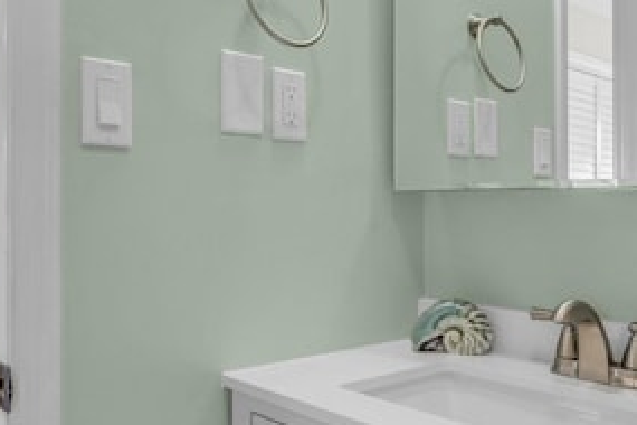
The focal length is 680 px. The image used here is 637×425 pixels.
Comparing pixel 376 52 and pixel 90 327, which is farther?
pixel 376 52

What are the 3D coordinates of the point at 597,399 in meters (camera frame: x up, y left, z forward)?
(-0.28, -0.42, 1.03)

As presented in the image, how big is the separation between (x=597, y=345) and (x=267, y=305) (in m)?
0.55

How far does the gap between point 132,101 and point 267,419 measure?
524mm

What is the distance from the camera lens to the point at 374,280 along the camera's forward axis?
137 centimetres

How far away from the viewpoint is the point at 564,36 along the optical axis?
121 cm

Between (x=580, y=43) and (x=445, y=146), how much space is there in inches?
11.8

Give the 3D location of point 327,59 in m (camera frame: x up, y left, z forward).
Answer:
(0.29, -0.02, 1.28)

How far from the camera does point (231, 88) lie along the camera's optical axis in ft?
3.68

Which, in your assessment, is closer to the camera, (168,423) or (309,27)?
(168,423)

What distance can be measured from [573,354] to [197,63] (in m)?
0.78

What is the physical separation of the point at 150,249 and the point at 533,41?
31.0 inches

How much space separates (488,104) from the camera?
132cm

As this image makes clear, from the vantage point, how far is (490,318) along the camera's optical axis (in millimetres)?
1336

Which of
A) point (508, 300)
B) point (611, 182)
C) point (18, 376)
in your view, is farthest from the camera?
point (508, 300)

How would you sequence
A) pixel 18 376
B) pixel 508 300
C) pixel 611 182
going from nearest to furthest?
pixel 18 376 < pixel 611 182 < pixel 508 300

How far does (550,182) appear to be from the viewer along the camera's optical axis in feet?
4.02

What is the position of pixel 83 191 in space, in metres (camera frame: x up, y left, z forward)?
(0.03, 0.34, 0.96)

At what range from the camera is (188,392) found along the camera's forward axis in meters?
1.07

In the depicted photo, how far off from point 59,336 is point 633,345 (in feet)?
2.85

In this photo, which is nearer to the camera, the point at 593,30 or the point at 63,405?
the point at 63,405

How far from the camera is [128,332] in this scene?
1.00 meters

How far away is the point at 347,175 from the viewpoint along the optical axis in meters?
1.32
